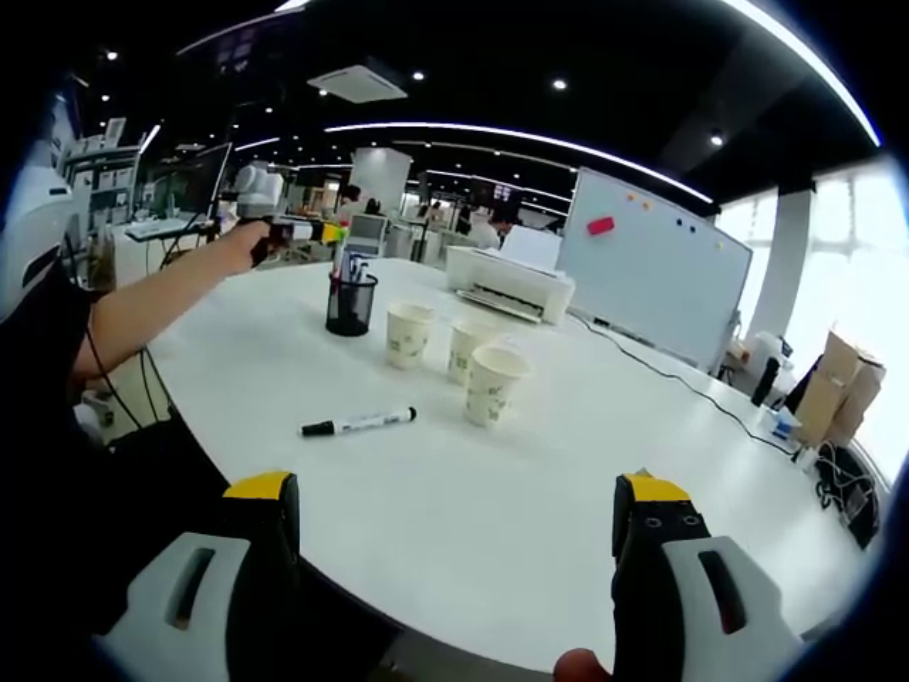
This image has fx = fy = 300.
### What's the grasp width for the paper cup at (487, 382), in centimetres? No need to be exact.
6 centimetres

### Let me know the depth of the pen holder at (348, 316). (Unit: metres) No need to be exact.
0.49 metres

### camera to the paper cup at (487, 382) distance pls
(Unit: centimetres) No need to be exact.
34 centimetres

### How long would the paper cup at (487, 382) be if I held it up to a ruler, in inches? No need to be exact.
4 inches

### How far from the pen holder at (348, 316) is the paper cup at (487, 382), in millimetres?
283 millimetres

